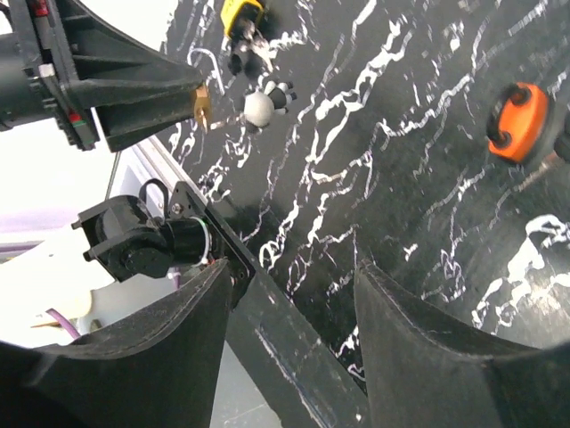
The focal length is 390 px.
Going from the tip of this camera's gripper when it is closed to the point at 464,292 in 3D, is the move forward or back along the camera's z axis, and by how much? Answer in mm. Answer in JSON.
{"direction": "forward", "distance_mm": 136}

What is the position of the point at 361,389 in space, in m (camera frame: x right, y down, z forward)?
(0.071, 0.162, 0.353)

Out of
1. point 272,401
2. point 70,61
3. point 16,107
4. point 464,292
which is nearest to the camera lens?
point 70,61

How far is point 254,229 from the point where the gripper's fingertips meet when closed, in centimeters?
30.5

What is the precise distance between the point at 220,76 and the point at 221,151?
0.311 feet

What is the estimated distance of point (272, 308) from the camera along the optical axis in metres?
0.435

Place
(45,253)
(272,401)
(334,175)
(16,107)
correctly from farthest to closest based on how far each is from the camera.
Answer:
(272,401) > (45,253) > (334,175) > (16,107)

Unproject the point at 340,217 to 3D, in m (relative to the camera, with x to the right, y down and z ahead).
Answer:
(0.053, 0.003, 0.365)

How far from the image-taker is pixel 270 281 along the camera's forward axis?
1.437 ft

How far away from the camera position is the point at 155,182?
1.839ft

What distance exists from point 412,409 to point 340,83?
0.331 metres

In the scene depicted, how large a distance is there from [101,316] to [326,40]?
69.4 cm

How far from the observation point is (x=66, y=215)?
2.434 feet

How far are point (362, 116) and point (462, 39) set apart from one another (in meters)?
0.098

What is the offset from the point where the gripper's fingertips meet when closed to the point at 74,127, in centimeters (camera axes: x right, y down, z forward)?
(-13.7, -7.7, 11.1)

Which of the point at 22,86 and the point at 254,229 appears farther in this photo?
the point at 254,229

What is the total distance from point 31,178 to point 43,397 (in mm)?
743

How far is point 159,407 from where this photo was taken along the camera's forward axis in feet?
0.244

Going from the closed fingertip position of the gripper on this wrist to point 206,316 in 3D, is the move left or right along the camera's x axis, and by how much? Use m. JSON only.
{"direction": "left", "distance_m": 0.019}

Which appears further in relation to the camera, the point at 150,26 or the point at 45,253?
the point at 150,26

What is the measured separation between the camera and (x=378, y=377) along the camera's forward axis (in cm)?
10.4

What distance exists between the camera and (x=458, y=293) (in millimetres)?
288

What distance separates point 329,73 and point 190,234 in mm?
249

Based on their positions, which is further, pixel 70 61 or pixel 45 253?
pixel 45 253

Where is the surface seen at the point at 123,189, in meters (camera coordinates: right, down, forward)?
(-0.295, -0.045, 0.712)

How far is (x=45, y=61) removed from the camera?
23.9 centimetres

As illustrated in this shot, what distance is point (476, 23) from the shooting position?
27.6 cm
